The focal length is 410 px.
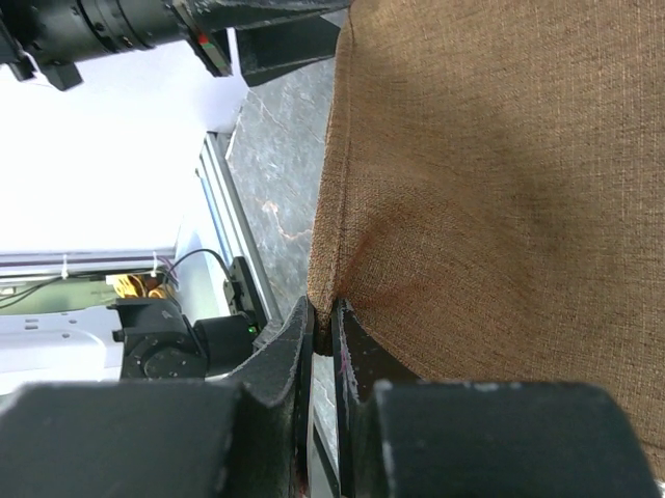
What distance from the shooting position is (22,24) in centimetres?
24.3

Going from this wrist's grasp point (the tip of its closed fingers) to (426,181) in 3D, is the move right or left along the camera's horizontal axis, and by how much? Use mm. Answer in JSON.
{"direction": "right", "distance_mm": 44}

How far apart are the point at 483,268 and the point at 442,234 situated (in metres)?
0.025

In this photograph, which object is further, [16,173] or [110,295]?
[110,295]

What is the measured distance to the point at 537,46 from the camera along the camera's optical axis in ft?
0.606

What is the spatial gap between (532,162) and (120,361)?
359 millimetres

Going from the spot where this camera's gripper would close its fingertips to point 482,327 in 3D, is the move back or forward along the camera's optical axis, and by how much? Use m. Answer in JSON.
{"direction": "forward", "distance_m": 0.023}

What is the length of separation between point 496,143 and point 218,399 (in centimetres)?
20.3

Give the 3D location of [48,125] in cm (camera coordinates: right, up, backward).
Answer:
(-35.1, 15.6, -49.9)

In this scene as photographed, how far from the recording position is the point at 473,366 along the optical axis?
16.9cm

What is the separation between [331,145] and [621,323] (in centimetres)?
13.5

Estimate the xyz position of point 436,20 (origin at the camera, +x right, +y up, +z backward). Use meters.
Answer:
(0.058, 0.125, -0.219)

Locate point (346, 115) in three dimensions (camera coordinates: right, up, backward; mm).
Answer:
(7, 58, -175)

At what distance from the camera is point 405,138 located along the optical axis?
197 millimetres

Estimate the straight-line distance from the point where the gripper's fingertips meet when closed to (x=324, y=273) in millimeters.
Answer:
16

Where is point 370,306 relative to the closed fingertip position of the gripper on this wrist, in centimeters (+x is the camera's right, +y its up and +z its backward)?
(1.7, -0.1, -0.6)

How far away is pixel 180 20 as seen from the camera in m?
0.225

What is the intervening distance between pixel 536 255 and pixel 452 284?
4.9cm

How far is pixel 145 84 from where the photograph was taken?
50.6 cm

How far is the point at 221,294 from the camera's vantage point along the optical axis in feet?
1.863

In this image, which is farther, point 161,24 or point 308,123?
point 308,123

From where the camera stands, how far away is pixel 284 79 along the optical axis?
0.401m

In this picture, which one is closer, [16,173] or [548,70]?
[548,70]

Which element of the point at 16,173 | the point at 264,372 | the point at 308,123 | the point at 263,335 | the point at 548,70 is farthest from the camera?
the point at 16,173

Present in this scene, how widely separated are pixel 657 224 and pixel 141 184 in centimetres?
64.4

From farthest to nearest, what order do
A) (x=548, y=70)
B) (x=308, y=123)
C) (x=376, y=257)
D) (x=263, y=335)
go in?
(x=263, y=335) → (x=308, y=123) → (x=548, y=70) → (x=376, y=257)

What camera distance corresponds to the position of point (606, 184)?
0.541 feet
